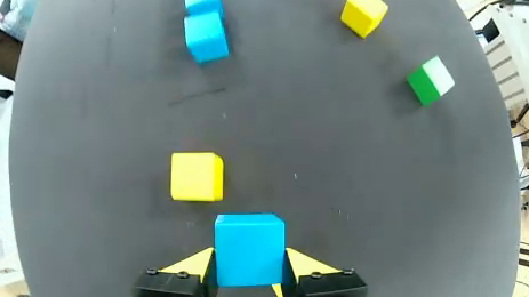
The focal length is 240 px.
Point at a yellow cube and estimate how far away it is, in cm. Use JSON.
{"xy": [198, 176], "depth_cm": 15.9}
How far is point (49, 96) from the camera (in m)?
0.215
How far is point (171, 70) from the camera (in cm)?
20.1
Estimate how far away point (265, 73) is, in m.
0.193
